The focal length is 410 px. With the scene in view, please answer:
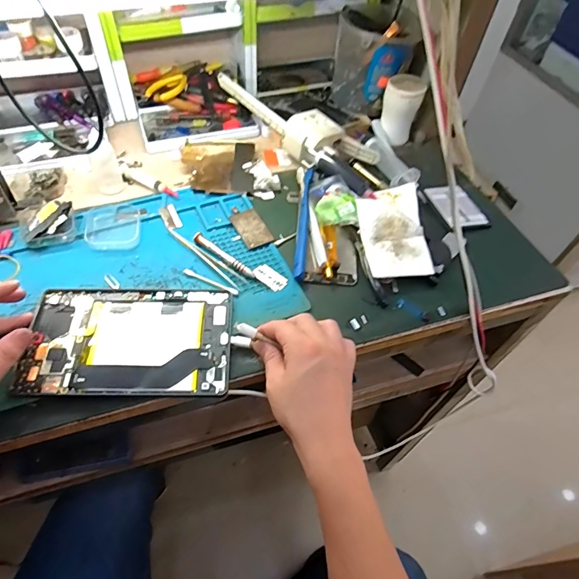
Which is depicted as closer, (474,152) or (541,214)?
(541,214)

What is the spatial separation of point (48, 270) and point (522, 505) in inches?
46.29

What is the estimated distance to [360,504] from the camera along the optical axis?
0.301m

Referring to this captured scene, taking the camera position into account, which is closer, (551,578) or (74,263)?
(74,263)

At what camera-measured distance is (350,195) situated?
542mm

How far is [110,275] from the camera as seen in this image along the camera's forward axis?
46.4 cm

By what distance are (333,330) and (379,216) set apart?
0.177 metres

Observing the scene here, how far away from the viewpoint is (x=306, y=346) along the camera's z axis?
352 millimetres

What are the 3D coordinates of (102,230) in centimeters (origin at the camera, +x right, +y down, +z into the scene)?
(-23.7, -7.3, 50.9)

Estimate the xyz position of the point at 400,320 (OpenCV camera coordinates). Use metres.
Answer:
(0.119, 0.036, 0.457)

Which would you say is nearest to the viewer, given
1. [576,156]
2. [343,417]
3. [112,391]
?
[343,417]

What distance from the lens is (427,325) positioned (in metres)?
0.455

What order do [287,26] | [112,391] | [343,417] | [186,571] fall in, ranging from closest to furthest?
[343,417], [112,391], [287,26], [186,571]

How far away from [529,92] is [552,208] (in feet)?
1.123

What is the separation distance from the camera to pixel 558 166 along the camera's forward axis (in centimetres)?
122.7

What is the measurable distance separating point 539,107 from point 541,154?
13.1 cm

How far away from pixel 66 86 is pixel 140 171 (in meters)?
0.262

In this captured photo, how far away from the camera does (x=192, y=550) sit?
919mm

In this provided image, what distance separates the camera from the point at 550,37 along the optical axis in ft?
3.782

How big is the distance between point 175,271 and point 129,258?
60 mm

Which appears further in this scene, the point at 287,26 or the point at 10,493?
the point at 287,26

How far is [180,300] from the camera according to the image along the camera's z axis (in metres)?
0.443

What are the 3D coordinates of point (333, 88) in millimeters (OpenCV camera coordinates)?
(67, -316, 696)
